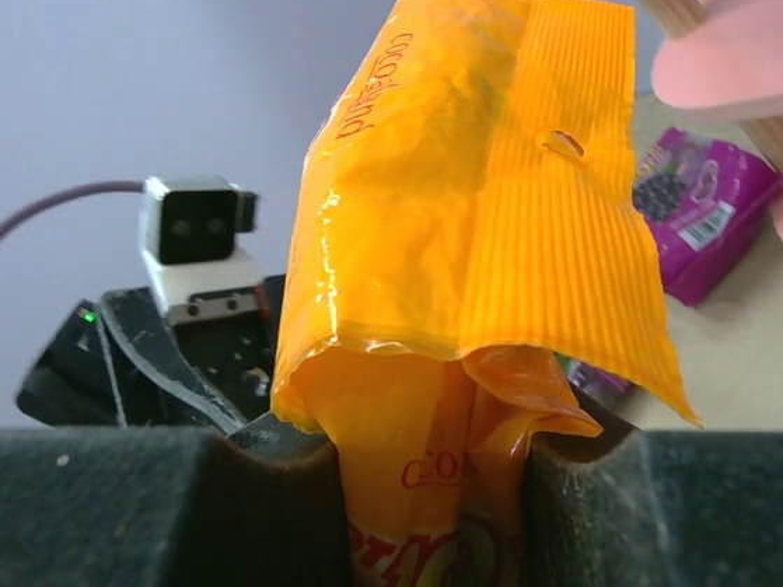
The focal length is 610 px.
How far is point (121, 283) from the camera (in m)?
0.68
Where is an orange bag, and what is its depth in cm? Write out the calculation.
Pixel: (472, 258)
Opposite edges: (284, 308), (655, 252)
Size in pixels = √((655 - 284)² + (308 - 252)²) = 375 px
True size ≈ 5.3 cm
Depth = focal length · true size / size in pixels = 610 · 5.3 / 375 = 8.6 cm
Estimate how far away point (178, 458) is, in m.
0.03
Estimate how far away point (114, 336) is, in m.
0.26
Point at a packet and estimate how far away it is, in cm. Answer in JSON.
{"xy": [706, 184], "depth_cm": 52.3}
